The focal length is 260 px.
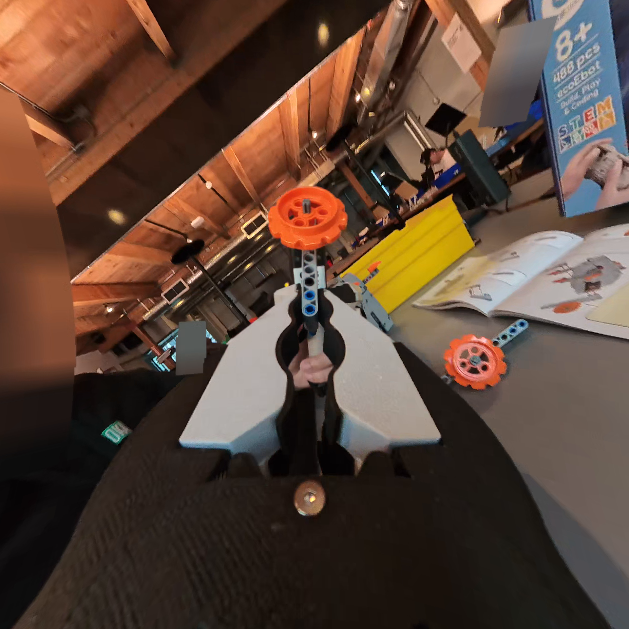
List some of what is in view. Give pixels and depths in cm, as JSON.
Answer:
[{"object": "grey holed beam", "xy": [309, 272], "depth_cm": 13.9}, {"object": "orange toothed wheel", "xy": [306, 218], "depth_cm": 12.7}]

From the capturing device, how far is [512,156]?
1.875 metres

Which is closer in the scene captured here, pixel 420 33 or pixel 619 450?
pixel 619 450

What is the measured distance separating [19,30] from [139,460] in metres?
3.359

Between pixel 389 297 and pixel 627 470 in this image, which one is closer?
pixel 627 470

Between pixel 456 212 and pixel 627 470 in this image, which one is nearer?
pixel 627 470

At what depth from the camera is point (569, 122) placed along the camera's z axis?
256 millimetres

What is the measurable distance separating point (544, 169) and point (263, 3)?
115.40 inches

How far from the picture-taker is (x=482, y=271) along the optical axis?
0.335m

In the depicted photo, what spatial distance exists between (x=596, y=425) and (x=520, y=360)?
2.77 inches

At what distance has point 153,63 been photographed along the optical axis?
2490 mm

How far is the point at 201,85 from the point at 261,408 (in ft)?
11.515

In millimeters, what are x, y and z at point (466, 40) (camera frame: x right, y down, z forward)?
(1488, -2691, 2591)

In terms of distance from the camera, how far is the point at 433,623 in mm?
37

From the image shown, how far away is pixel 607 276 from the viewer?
0.199 metres

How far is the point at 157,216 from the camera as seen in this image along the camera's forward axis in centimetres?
478.7

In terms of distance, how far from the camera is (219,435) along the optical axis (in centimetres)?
6.5

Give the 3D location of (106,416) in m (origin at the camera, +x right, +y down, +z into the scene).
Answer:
(-0.266, 0.131, 0.337)
